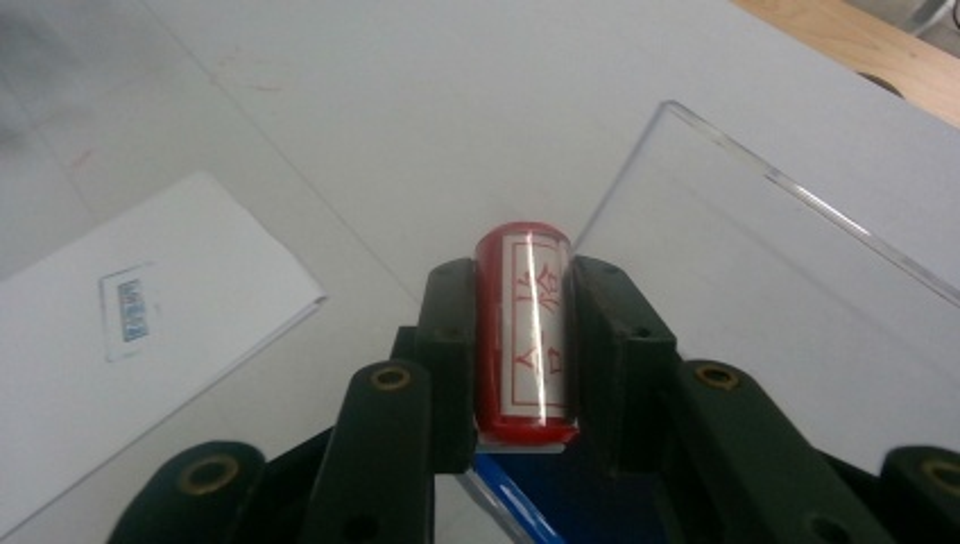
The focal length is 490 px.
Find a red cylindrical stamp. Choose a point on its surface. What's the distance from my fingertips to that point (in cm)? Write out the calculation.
Where the fingertips would meet: at (518, 300), depth ≈ 11.2 cm
Red cylindrical stamp: at (524, 368), depth ≈ 8.7 cm
Forward = object depth − fingertip depth = 8.7 − 11.2 = -2.5 cm
Right of the fingertips ≈ -0.1 cm
Down from the fingertips ≈ 1.1 cm
Total distance = √(forward² + right² + down²) = √((-2.5)² + (-0.1)² + 1.1²) = 2.7 cm
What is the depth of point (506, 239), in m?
0.10
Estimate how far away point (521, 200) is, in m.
0.25
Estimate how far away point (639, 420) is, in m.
0.07
